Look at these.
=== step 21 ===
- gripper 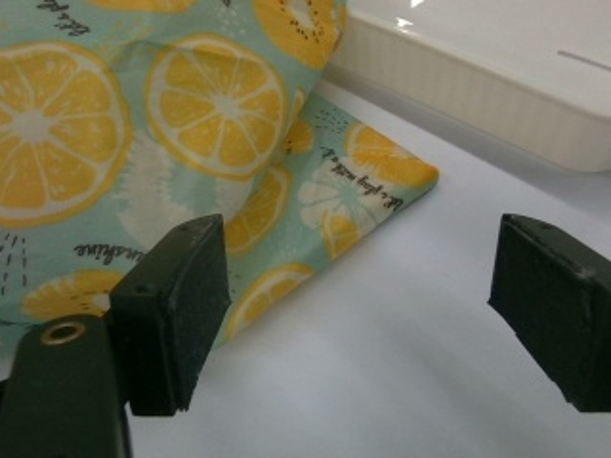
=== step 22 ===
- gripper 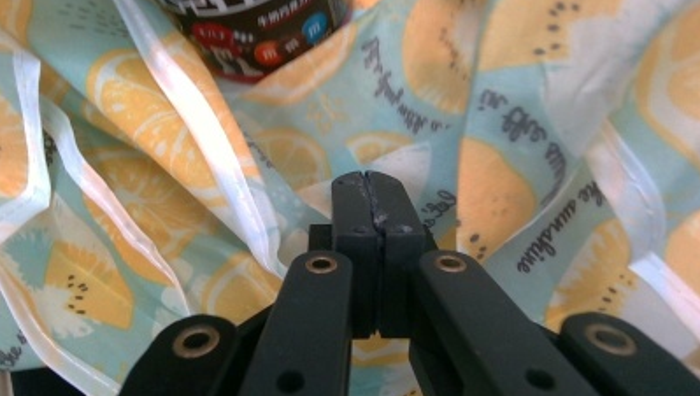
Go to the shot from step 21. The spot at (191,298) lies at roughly 7.9 centimeters from the camera.
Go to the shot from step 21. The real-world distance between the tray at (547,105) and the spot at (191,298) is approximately 14.9 centimeters.
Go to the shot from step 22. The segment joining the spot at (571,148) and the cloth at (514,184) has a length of 1.5 centimeters.
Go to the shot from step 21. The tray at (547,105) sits 15.3 centimeters from the camera.
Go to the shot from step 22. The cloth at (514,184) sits 9.2 centimeters from the camera.
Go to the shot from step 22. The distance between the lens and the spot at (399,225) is 7.8 centimeters.
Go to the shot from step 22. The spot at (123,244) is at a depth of 11.7 centimeters.
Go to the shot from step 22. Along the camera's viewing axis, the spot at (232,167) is 9.3 centimeters out.
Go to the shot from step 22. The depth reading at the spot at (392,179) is 10.0 centimeters.
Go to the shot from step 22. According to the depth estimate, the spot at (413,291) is 7.5 centimeters from the camera.
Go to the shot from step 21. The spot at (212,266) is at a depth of 9.3 centimeters.
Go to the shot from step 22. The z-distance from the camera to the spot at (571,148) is 9.0 centimeters.
